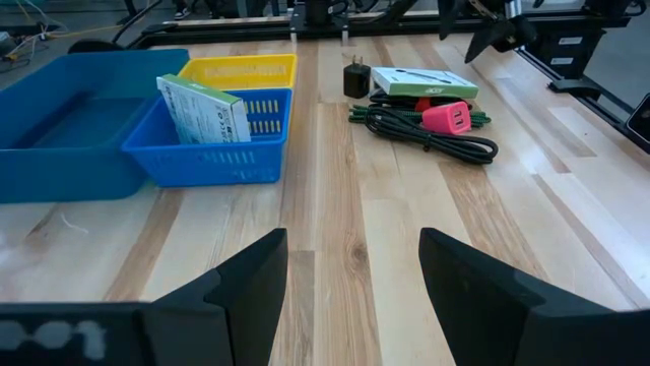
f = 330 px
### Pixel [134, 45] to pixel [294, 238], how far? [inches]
24.5

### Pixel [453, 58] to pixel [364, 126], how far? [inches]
11.4

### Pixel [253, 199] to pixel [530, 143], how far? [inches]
12.8

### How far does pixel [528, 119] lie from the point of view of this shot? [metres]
0.425

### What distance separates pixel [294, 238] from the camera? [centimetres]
28.8

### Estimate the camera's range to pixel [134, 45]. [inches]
26.2

